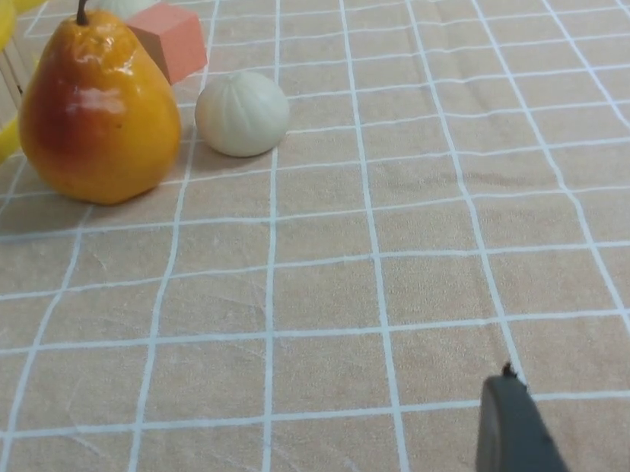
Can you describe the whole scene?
A tan cloth with a pale grid pattern covers the surface, and most of it is bare. The objects are gathered at the upper left: a glossy orange-yellow pear, a salmon block, a ridged whitish bun-like object, and some partly visible yellow and pale items. A dark gripper tip pokes in at the lower right.
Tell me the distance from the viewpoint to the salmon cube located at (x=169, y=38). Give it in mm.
423 millimeters.
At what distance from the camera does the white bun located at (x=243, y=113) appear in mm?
359 millimeters.
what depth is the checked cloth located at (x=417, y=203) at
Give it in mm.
333 millimeters.
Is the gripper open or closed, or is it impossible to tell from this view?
Impossible to tell
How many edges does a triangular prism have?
A triangular prism has nine edges.
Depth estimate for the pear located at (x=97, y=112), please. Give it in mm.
309 millimeters.
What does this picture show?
A shiny orange-yellow pear, a salmon-coloured block and a pale, bun-like object sit on a tan cloth with a white grid, with a dark gripper tip at the bottom edge.
